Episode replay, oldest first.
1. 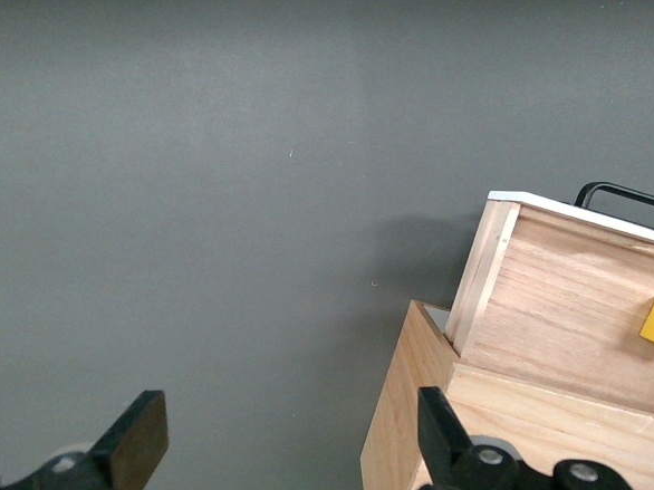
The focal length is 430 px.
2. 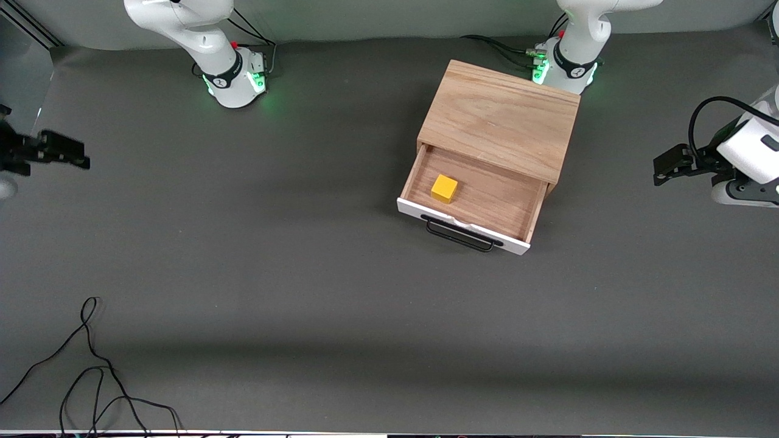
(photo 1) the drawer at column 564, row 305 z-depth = 47 cm
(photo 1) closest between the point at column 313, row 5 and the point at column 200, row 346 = the point at column 313, row 5
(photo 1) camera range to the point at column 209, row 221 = 57 cm
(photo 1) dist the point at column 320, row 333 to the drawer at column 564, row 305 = 30 cm
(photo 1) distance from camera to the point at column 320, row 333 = 60 cm
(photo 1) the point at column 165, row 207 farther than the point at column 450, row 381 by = 18 cm
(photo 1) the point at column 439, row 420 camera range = 13 cm
